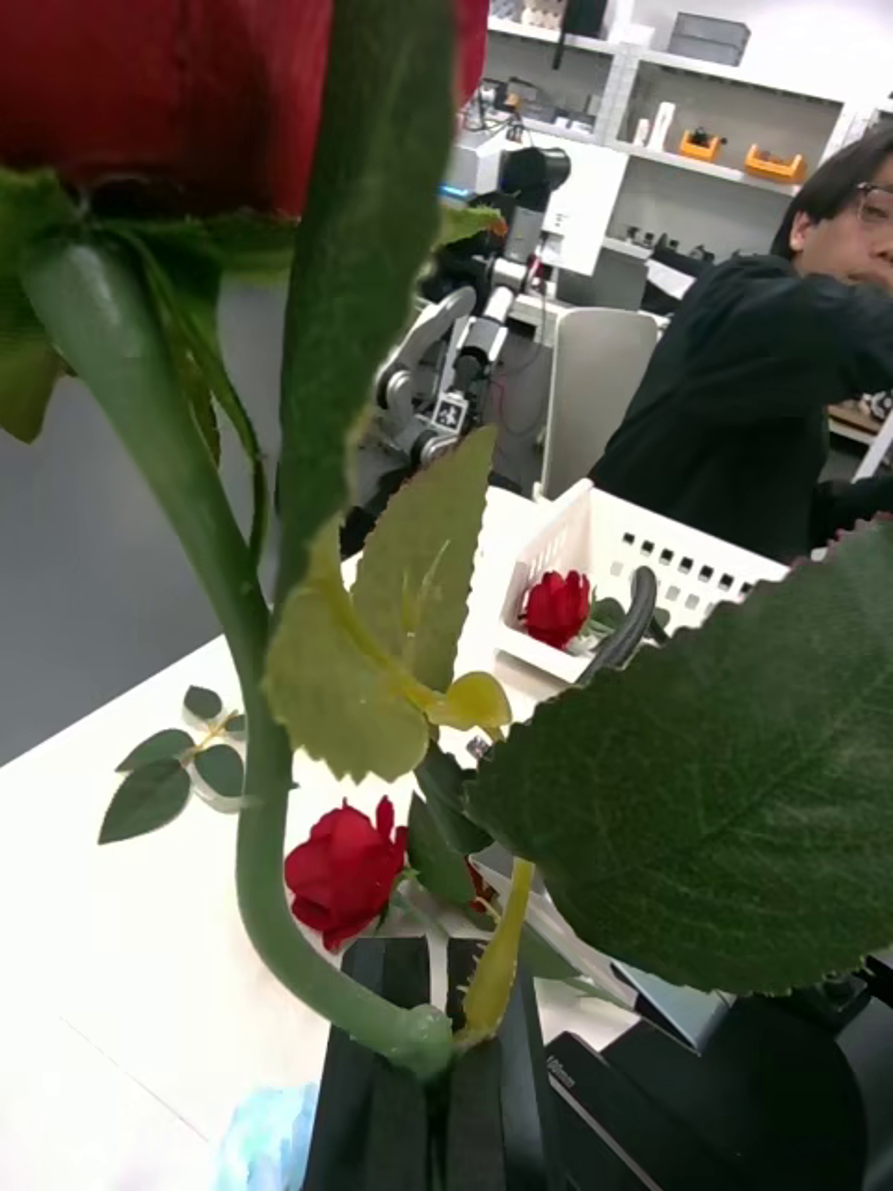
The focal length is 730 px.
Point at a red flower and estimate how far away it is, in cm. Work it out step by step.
Location: (553, 607)
Edges: (526, 590), (586, 620)
Size in the image = sqrt((586 - 526)^2 + (620 - 590)^2) = 67 px
Physical size ≈ 7.0 cm
Depth = focal length * physical size / size in the image = 730 * 7.0 / 67 = 76.3 cm
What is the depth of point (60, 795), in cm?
49.7
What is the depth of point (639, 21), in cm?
377.5
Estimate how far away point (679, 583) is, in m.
0.890
